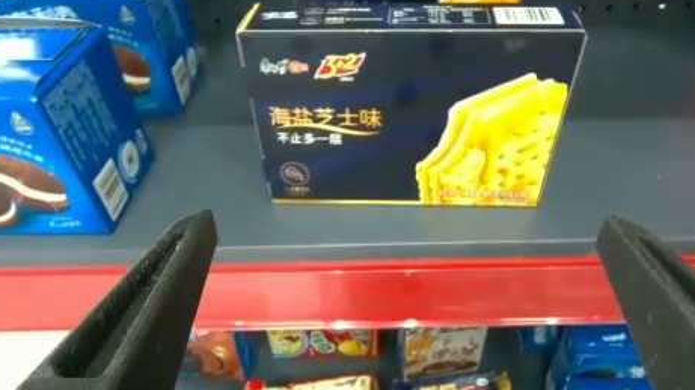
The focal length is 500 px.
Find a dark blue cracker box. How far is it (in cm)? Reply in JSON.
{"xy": [21, 152], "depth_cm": 24.7}
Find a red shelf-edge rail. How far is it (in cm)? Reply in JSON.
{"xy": [540, 289], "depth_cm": 27.1}
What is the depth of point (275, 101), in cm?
24.7
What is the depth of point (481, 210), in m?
0.284
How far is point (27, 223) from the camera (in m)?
0.280
